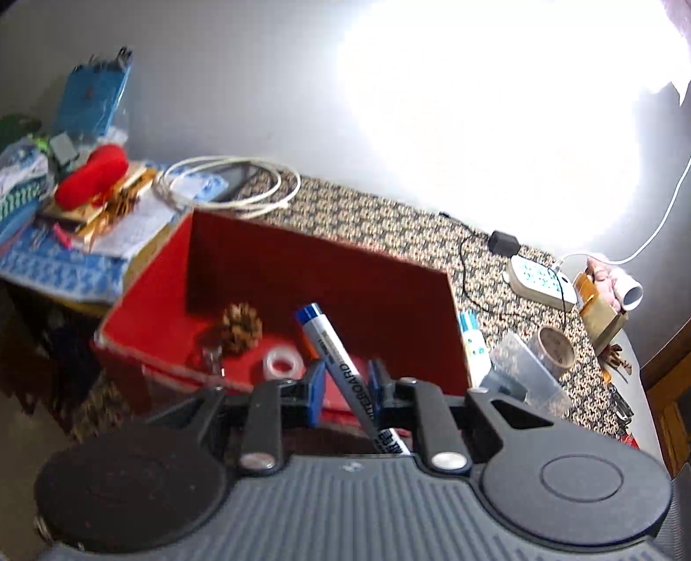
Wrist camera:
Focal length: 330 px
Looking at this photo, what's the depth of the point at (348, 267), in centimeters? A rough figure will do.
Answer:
36 centimeters
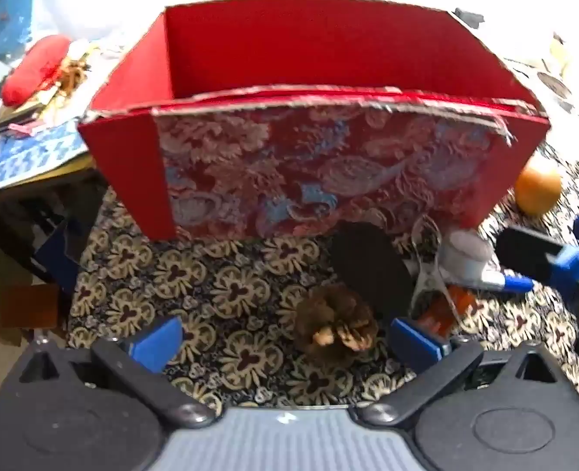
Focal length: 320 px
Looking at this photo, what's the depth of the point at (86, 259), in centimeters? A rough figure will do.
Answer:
25 centimeters
